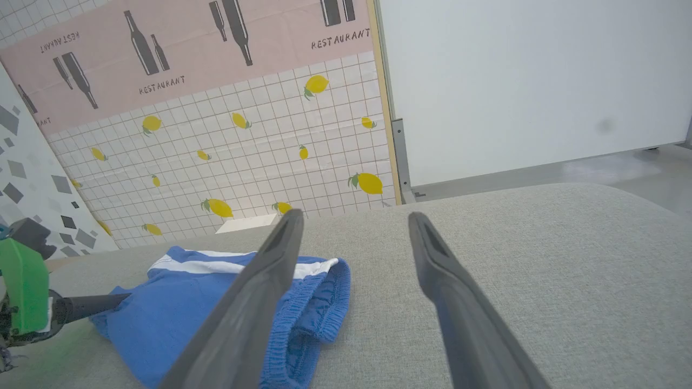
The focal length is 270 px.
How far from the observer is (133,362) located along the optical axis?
0.729 ft

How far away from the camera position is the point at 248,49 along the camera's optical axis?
0.776m

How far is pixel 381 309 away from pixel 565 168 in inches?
43.84

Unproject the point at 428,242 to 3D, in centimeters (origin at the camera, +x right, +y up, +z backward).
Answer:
(2.8, -1.7, -8.9)

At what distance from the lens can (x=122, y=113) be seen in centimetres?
88.0

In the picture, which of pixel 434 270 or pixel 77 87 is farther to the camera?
pixel 77 87

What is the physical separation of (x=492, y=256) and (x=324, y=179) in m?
0.698

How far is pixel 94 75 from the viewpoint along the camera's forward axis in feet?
2.729

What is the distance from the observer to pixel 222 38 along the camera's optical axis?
2.513 ft

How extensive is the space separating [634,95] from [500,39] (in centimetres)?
52.1

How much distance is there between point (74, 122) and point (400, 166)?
3.807 ft

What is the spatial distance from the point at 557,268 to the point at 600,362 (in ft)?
0.298

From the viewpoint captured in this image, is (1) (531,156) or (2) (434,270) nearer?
(2) (434,270)

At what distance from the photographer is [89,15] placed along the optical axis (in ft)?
2.480

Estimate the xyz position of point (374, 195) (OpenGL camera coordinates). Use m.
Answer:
(0.100, -0.009, -0.933)

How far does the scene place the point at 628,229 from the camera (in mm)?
273

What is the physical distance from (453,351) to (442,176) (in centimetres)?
104.1

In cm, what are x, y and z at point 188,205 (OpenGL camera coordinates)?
(-61.0, -5.0, -102.7)

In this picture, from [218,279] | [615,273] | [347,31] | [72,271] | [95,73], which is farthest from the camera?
[95,73]

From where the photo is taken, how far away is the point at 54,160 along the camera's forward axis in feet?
3.186

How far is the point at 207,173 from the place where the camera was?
0.959m

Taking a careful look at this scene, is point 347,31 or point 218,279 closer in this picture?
point 218,279

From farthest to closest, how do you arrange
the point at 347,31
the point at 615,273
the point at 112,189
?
the point at 112,189 → the point at 347,31 → the point at 615,273
